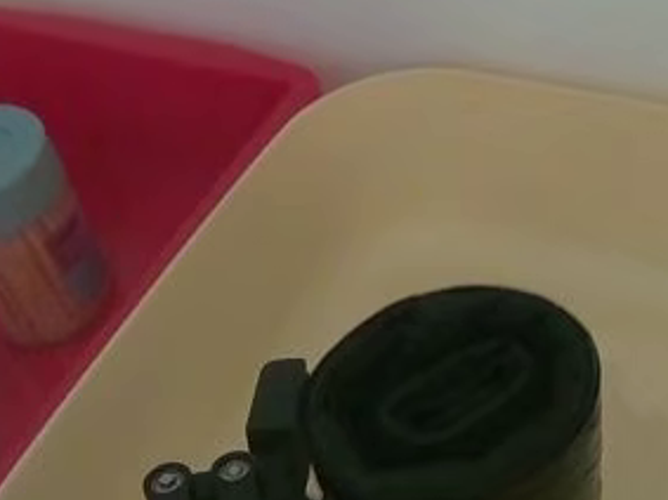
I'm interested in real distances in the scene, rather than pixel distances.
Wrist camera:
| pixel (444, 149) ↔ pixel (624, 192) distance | 6.8 centimetres |
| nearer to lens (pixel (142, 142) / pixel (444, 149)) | pixel (444, 149) |
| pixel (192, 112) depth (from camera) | 38.3 centimetres |
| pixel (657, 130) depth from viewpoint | 29.8 centimetres |
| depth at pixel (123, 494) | 28.2 centimetres |
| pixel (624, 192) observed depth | 32.1 centimetres |
